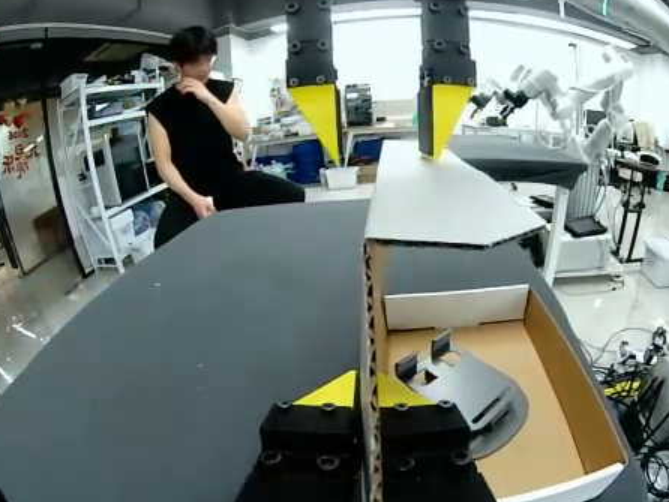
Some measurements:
- the camera and the spot at (266,114) less than 10 metres apart?
- yes
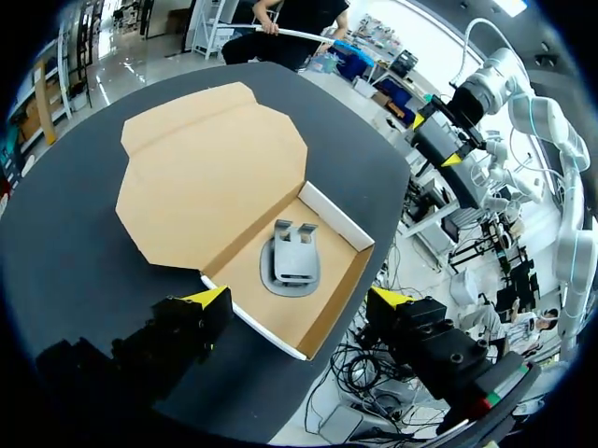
- the camera and the spot at (260,172) less than 0.41 metres apart?
- yes
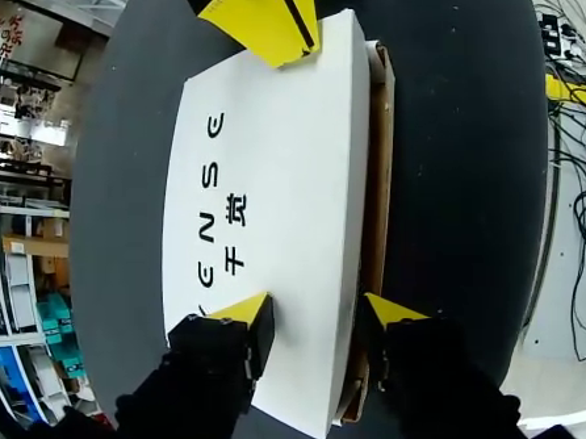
- the camera and the spot at (312,243) less than 0.06 metres apart?
- no
